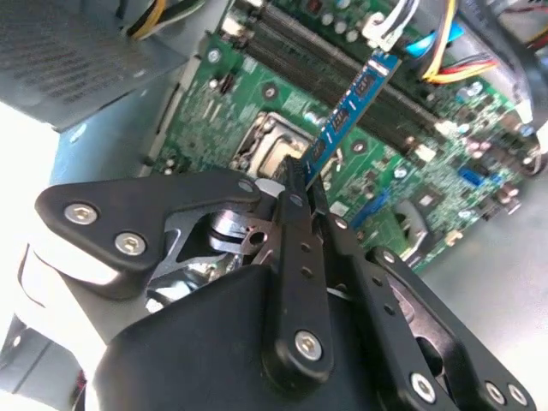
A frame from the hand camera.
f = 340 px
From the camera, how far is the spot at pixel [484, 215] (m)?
0.261 m
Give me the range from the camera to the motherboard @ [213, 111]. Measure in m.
0.242 m
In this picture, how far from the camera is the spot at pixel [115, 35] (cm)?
19.6 cm
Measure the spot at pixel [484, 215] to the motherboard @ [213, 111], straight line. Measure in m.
0.220 m
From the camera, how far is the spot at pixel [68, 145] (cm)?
11.5 cm
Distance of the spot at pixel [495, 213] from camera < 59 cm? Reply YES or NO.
YES
